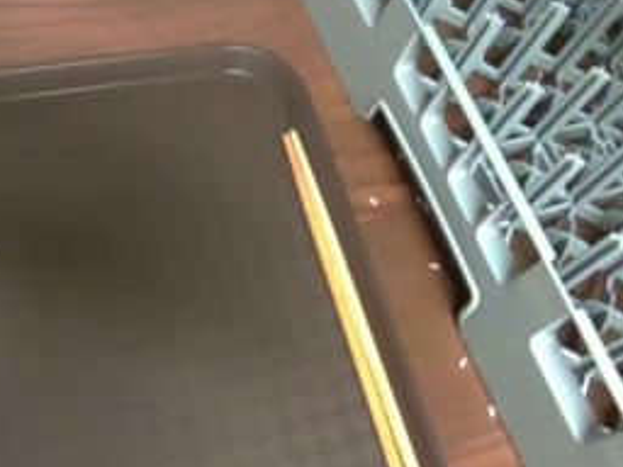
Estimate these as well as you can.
From the lens, the spot at pixel (x=154, y=64) is about 52.9cm away.
Of the pair the spot at pixel (x=120, y=96) and the spot at pixel (x=558, y=448), the one farther out is the spot at pixel (x=120, y=96).
Looking through the camera, the spot at pixel (x=612, y=290) is about 53.6cm away.
The camera sees the spot at pixel (x=100, y=414) at a depth of 42.6cm.
From the lens, the spot at pixel (x=470, y=439) is about 48.0cm away.
From where the picture was taken, the spot at pixel (x=27, y=319) is about 43.8cm away.
The estimated distance from the spot at pixel (x=100, y=414) to the spot at pixel (x=558, y=448) is 25.5cm.
